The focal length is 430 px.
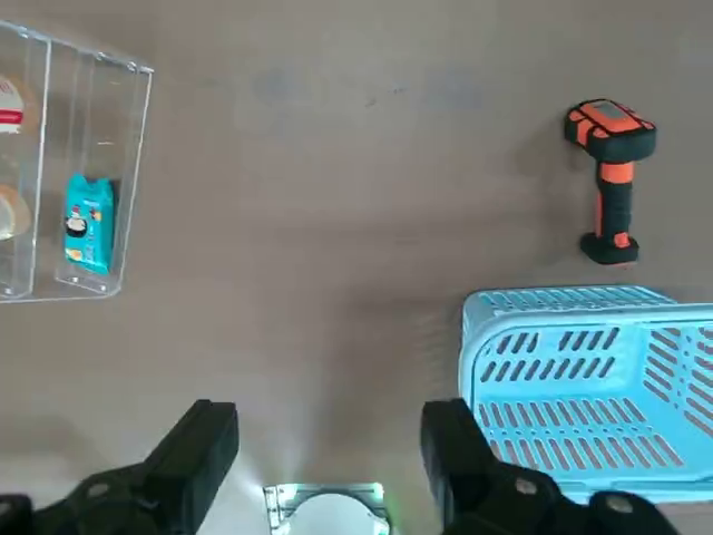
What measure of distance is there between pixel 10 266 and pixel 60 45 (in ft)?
0.97

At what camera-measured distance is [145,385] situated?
26.33 inches

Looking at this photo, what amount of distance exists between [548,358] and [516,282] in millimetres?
131

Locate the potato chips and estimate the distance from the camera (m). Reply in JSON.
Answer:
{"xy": [89, 225], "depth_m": 0.557}

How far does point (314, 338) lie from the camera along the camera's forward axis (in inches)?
25.09

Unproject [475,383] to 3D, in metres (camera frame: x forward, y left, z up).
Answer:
(0.455, -0.122, -0.118)

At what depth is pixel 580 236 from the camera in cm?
58.1

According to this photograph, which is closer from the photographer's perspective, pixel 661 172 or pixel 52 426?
pixel 661 172

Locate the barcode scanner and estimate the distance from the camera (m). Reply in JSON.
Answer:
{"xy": [608, 163], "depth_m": 0.477}

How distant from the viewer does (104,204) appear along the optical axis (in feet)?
1.81

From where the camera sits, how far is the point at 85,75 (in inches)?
21.17

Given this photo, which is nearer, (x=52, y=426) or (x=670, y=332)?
(x=670, y=332)

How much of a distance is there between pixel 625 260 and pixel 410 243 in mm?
261

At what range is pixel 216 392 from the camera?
669 mm

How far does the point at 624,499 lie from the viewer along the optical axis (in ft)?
0.29

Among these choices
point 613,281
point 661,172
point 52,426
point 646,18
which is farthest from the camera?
point 52,426

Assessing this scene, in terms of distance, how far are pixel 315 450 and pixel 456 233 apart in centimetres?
41.3

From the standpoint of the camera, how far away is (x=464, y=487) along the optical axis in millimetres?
96

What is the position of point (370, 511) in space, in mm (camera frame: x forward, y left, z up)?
(715, -18, -399)
